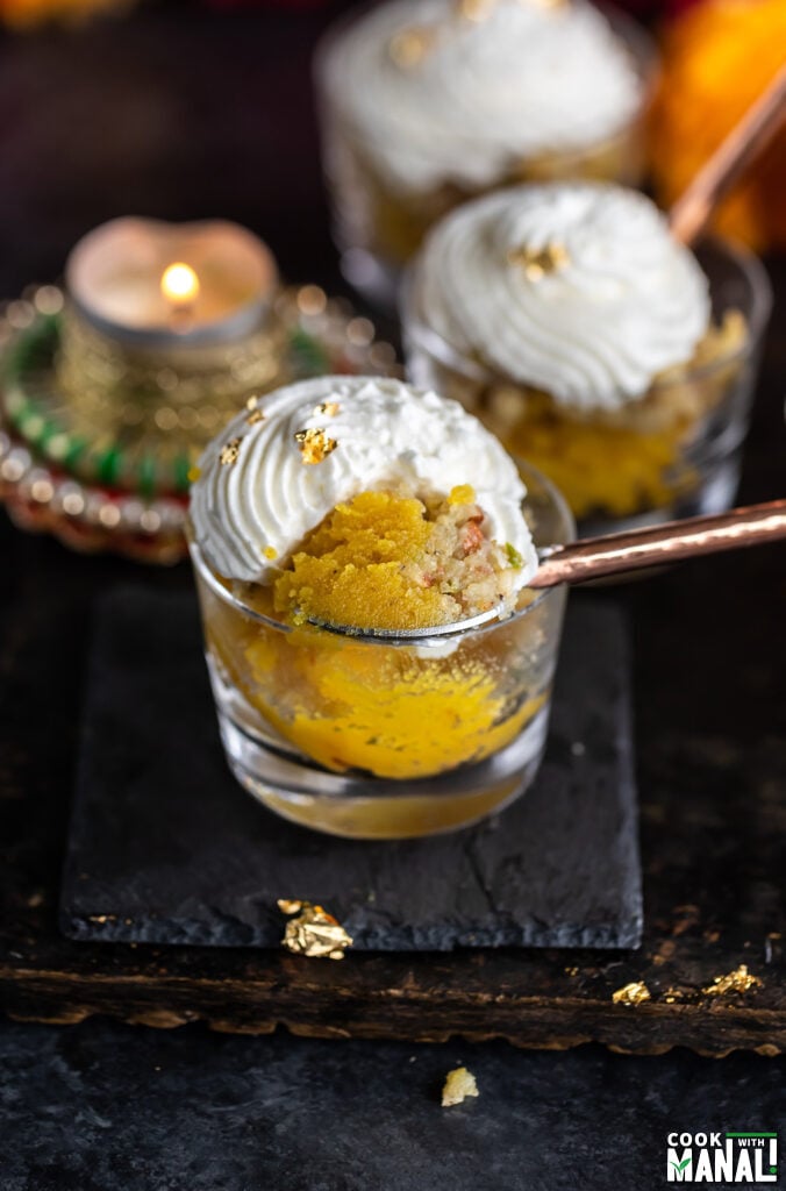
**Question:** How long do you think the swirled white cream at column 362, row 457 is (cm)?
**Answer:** around 4.9 cm

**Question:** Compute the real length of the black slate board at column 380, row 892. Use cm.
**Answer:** Probably 9.4 cm.

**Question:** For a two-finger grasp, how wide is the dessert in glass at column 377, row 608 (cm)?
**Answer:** Somewhere near 5.9 cm.

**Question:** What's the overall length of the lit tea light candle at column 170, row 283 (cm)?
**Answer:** I make the lit tea light candle at column 170, row 283 about 4.2 cm.

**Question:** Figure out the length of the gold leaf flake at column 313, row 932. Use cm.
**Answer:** It's 1.3 cm long.

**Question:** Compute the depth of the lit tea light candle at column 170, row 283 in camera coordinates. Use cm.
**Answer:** About 51.1 cm.

